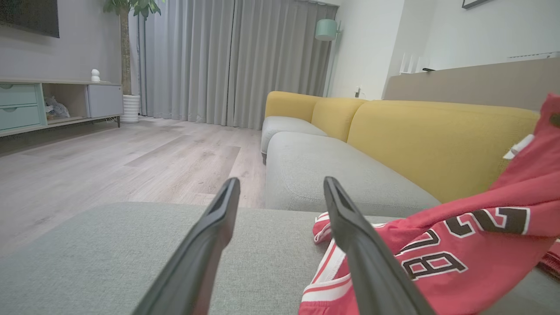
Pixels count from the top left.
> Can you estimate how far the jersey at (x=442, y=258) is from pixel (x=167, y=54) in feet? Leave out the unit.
13
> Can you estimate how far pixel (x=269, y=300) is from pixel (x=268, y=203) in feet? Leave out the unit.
2
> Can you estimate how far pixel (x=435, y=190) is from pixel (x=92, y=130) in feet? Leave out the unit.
10
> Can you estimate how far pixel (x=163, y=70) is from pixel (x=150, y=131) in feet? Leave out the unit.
5
